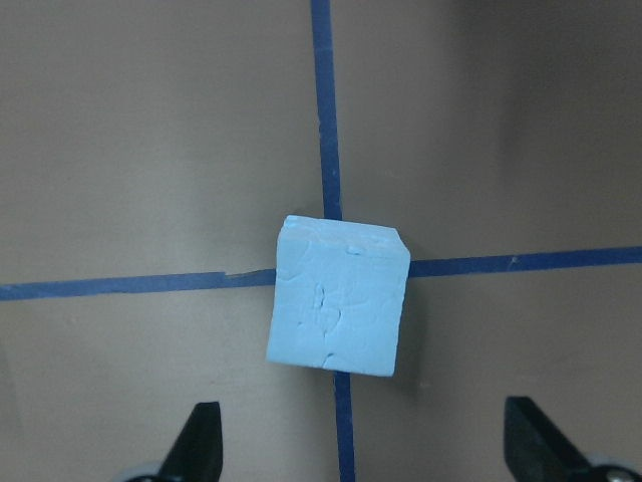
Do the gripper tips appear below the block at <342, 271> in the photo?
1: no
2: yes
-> 2: yes
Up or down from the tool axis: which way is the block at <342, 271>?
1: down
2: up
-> 2: up
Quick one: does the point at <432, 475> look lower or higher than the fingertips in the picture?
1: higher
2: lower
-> 2: lower
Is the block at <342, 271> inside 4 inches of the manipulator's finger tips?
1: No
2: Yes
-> 2: Yes
